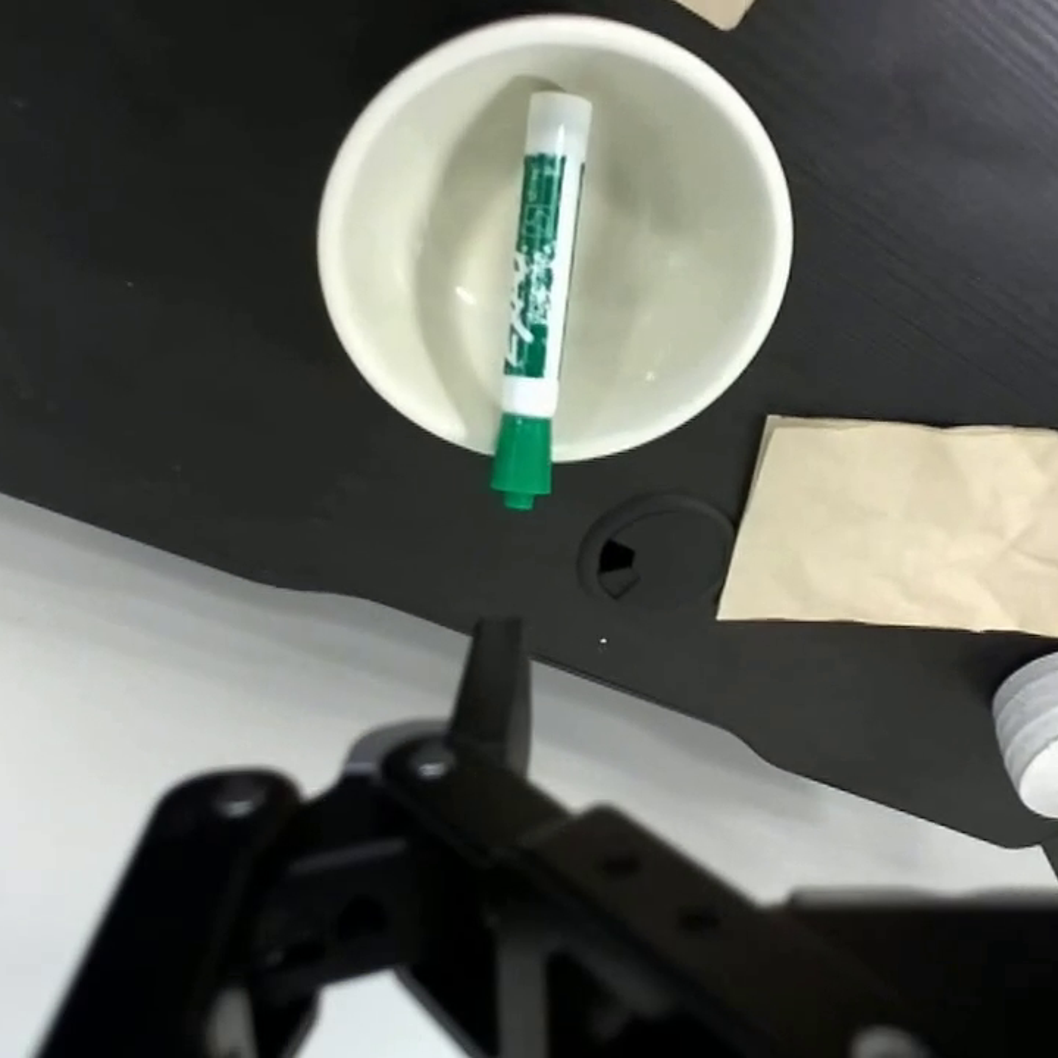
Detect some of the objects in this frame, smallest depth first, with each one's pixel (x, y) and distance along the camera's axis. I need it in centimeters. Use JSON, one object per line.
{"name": "green marker", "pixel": [559, 124], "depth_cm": 31.0}
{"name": "white bowl", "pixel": [684, 254], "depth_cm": 34.6}
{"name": "black plastic object", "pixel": [656, 551], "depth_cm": 45.6}

